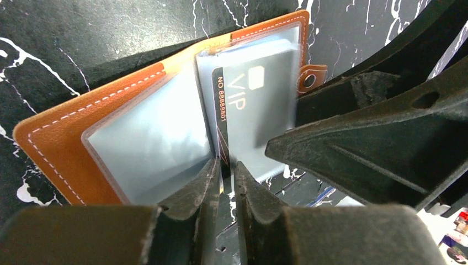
How far do I shift left or right to line up with the wallet at 121,144? In cm, please. Digits only. Positive means right.
Answer: -5
Please estimate the fingertips' distance from the grey credit card at 254,84. In cm, please. Digits only.
Answer: 5
Is the card holder at 47,133 sitting left or right of the fingertips?
Answer: left
